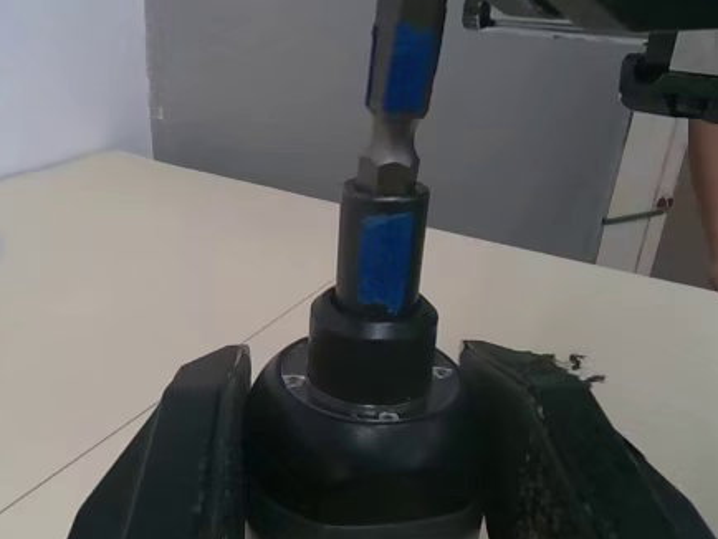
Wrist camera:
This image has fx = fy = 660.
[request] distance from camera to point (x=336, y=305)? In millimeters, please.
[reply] 80 mm
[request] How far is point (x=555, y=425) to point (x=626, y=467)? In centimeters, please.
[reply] 0.8 cm
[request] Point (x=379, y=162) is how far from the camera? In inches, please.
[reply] 3.0 in
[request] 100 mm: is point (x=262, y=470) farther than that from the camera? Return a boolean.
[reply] false
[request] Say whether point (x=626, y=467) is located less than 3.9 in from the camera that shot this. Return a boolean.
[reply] true
